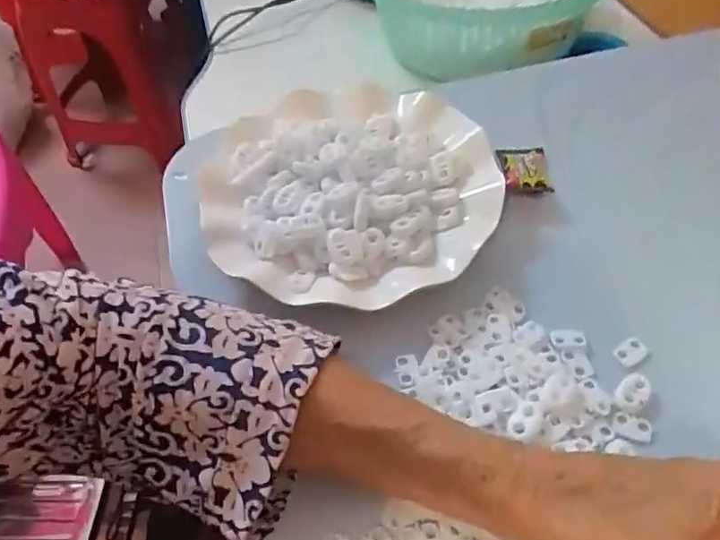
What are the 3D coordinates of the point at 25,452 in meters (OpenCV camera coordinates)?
(-0.152, 0.083, 0.271)

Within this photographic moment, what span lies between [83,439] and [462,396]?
192 millimetres

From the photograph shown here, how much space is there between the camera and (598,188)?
0.391m

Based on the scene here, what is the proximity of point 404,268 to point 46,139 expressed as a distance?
6.304 feet

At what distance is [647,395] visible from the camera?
304 millimetres

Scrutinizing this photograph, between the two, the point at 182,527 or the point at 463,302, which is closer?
the point at 463,302

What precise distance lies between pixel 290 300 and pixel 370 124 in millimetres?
147

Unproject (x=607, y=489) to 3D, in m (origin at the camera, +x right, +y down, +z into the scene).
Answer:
(0.087, 0.077, 0.212)

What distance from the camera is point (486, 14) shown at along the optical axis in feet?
1.679

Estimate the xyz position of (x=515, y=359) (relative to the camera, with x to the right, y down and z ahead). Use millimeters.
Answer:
(82, 47, 320)

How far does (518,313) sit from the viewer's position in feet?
1.119

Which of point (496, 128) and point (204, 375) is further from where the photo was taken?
point (496, 128)

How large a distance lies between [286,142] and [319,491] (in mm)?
224

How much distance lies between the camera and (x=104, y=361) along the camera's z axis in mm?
271

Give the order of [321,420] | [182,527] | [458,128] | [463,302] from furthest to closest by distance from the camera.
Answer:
1. [182,527]
2. [458,128]
3. [463,302]
4. [321,420]

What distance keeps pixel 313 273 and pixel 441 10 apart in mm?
325

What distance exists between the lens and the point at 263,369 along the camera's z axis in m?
0.268

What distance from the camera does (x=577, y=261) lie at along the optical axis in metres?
0.359

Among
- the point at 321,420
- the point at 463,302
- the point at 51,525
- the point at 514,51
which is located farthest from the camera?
the point at 51,525

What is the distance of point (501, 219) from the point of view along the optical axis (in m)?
0.363

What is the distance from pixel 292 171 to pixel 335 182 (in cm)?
3.3

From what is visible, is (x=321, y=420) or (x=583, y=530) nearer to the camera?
(x=583, y=530)

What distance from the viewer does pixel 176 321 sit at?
0.927 feet
